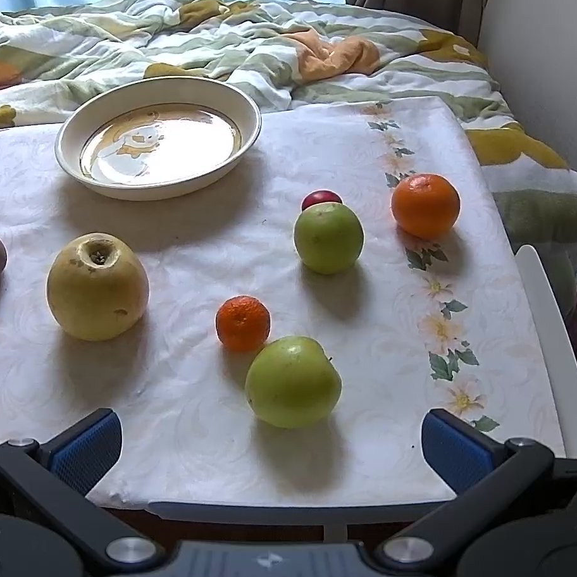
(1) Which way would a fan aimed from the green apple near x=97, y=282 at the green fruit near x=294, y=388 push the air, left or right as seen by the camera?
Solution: right
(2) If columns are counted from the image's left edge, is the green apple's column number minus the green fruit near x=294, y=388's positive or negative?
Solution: negative
